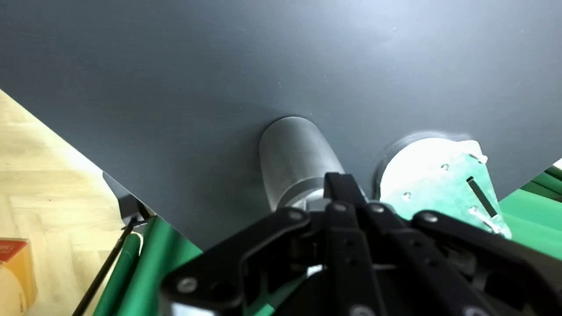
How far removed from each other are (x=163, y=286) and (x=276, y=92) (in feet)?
1.274

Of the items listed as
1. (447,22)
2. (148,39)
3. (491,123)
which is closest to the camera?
(148,39)

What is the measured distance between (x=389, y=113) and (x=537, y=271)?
0.406 meters

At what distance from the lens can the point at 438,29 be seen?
1.441ft

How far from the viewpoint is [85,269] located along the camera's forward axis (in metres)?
1.366

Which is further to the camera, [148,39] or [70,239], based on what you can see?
[70,239]

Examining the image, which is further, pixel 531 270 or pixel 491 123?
pixel 491 123

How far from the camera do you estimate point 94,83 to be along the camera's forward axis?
1.380ft

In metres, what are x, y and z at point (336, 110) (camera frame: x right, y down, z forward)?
(0.079, -0.072, 0.467)

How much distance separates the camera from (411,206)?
520mm

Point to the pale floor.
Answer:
[44, 184]

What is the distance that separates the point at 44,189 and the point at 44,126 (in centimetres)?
25.5

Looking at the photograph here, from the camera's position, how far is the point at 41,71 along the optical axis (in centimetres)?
40.9

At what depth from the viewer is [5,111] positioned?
44.03 inches

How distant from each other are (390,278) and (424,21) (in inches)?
17.22

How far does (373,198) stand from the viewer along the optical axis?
0.526 meters

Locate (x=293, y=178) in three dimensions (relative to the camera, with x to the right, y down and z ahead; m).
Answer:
(0.010, 0.017, 0.295)

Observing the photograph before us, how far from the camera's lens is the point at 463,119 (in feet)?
1.617
